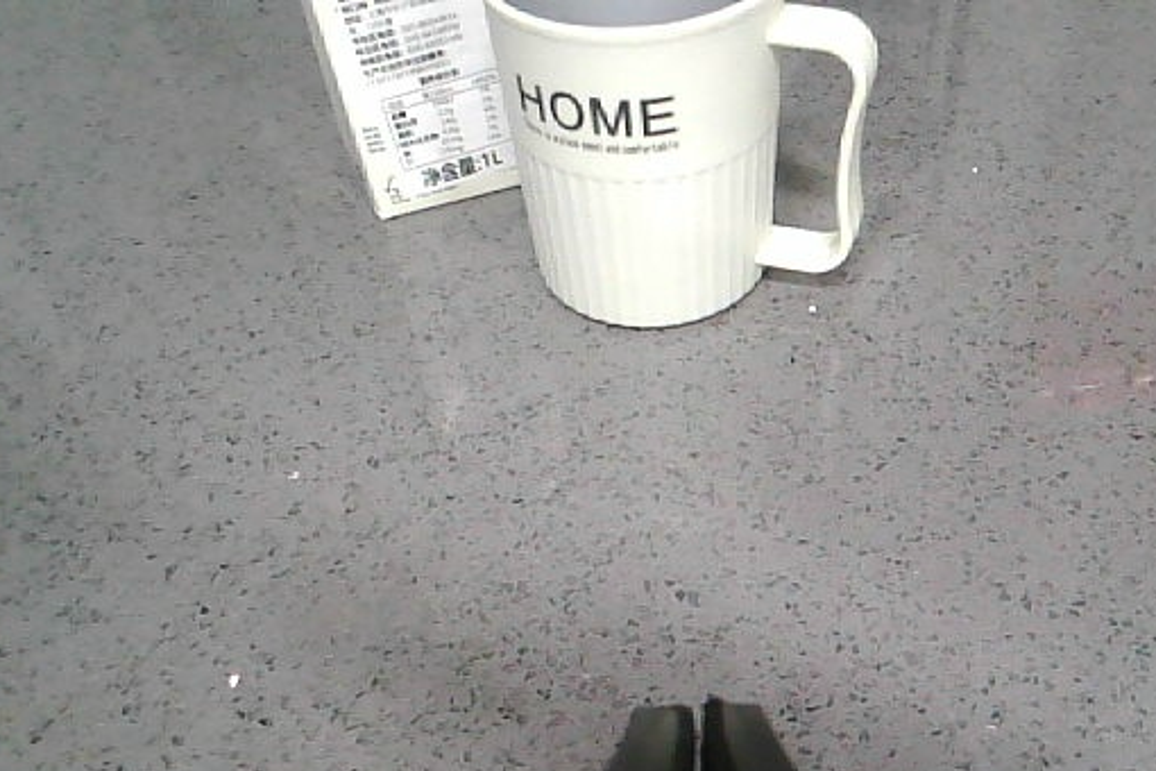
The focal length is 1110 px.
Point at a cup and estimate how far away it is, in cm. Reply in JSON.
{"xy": [642, 103], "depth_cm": 28.4}
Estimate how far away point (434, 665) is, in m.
0.265
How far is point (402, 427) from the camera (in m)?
0.319
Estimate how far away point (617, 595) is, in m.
0.278
